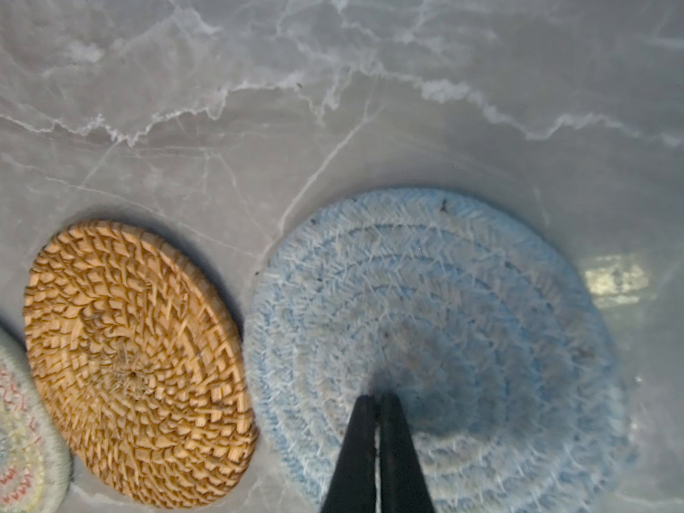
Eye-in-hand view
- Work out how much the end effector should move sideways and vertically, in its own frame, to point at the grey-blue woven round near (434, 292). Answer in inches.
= right: 0.6 and up: 1.3
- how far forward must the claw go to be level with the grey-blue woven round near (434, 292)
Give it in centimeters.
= 0.8
